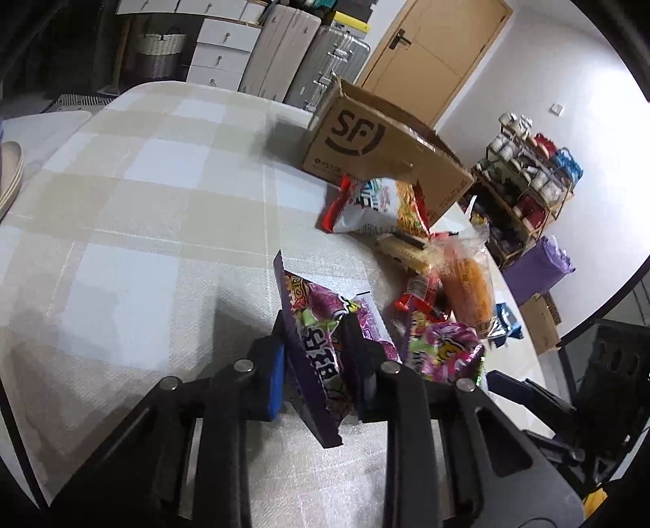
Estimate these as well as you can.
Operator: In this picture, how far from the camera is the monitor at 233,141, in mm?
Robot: No monitor in view
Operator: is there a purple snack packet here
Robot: Yes
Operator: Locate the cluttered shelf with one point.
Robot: 524,175
